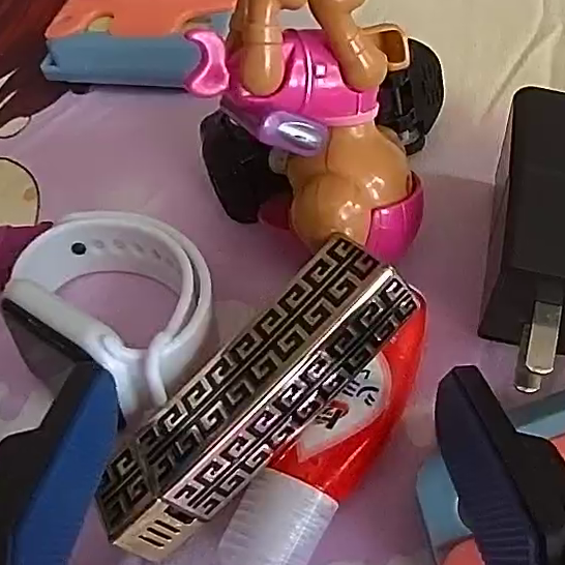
In the camera image, is it false that the red squeeze bottle at pixel (353, 440) isn't on the gold-patterned bar's right?
A) no
B) yes
Answer: B
If a card slides sideways across the lens and the gold-patterned bar is still visible after the red squeeze bottle at pixel (353, 440) is hidden, which side did the card come from, left or right?
A) left
B) right
Answer: B
